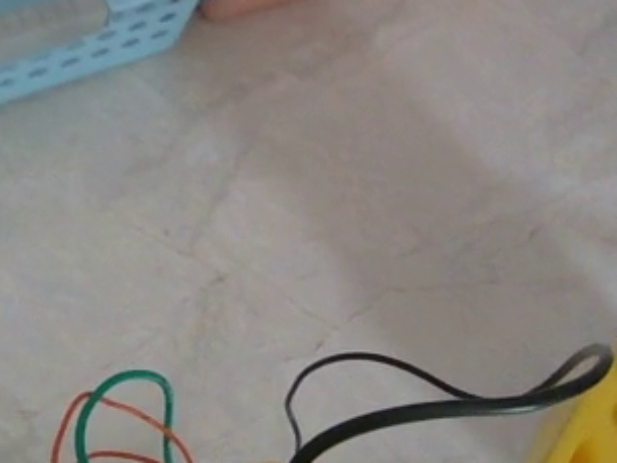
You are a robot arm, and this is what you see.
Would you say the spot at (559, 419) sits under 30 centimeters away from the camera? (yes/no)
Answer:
yes
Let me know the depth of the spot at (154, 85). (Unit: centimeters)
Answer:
37.3
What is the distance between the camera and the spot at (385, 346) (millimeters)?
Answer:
374
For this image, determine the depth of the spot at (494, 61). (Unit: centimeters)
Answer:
45.5
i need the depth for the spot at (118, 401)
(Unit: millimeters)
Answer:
323
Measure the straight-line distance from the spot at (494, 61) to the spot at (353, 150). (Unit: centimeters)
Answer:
11.4
